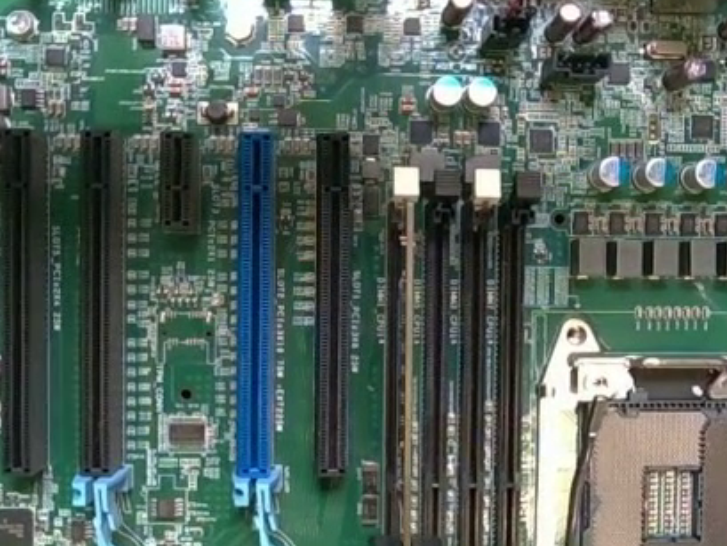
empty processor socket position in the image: 672,504
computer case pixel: no computer case visible
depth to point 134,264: 19.0 cm
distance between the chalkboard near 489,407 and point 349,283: no chalkboard visible
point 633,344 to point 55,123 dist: 17.1 cm
